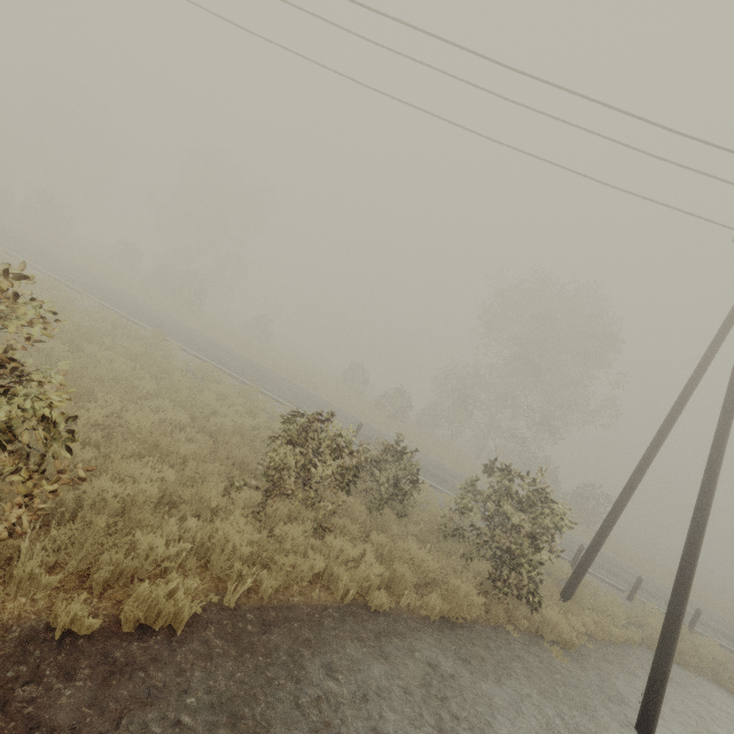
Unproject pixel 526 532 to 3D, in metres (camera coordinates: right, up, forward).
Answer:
(3.73, -3.87, 8.56)

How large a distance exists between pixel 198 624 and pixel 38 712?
1542 millimetres

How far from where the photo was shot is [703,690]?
33.8ft

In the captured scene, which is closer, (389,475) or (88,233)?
(389,475)

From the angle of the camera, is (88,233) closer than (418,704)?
No

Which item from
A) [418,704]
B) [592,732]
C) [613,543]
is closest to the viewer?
[418,704]

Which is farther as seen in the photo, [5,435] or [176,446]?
[176,446]

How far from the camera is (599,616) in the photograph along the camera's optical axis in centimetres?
1091

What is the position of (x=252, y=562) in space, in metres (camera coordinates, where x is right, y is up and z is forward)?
(-1.75, -3.00, 5.62)

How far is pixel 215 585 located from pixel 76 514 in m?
2.01

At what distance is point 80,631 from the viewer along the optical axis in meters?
3.46

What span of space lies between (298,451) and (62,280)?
16430 millimetres

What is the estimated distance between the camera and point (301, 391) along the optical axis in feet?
66.2

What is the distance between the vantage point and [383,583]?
269 inches

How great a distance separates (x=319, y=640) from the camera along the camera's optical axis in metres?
4.91

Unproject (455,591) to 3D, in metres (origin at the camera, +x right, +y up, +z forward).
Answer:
(1.72, -4.33, 7.09)

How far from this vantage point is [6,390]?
328cm

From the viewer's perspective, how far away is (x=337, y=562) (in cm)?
631

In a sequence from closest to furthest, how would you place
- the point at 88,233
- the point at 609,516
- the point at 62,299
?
the point at 609,516
the point at 62,299
the point at 88,233

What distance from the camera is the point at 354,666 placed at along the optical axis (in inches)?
189

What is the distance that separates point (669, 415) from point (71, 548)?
12.9 meters
